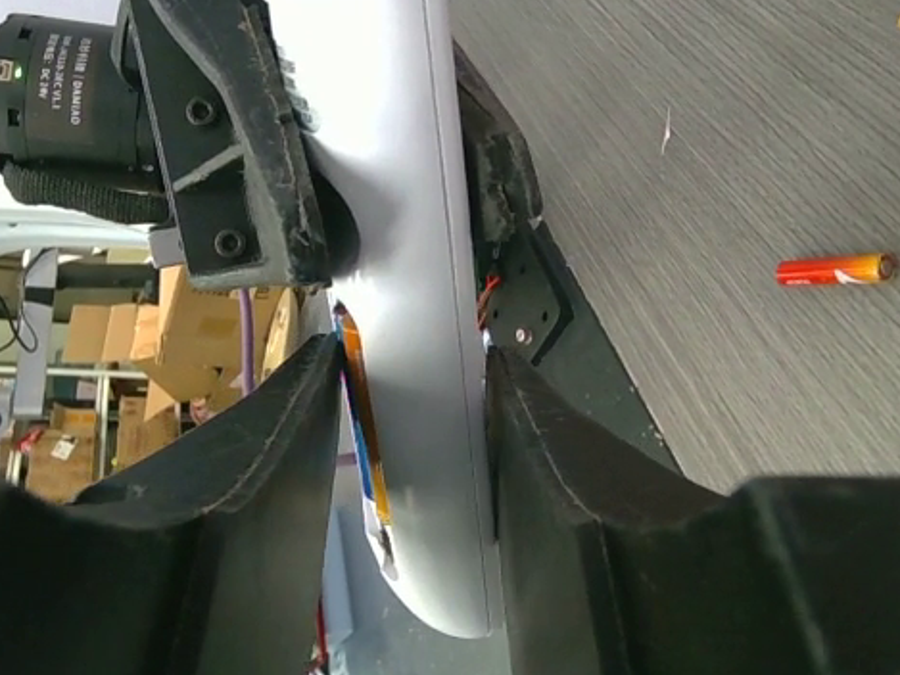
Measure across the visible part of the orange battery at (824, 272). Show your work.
Actual size ≈ 4.2 cm
Opposite edges: (778, 276), (896, 267)
Size in pixels = √((896 - 778)² + (276 - 267)²) = 118 px
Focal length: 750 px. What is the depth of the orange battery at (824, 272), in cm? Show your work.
Distance from the camera = focal length × actual size / size in pixels = 750 × 4.2 / 118 = 26.7 cm
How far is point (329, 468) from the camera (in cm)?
11.5
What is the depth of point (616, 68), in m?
0.416
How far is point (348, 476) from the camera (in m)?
0.722
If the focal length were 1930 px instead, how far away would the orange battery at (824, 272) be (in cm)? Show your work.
Distance from the camera = focal length × actual size / size in pixels = 1930 × 4.2 / 118 = 68.7 cm
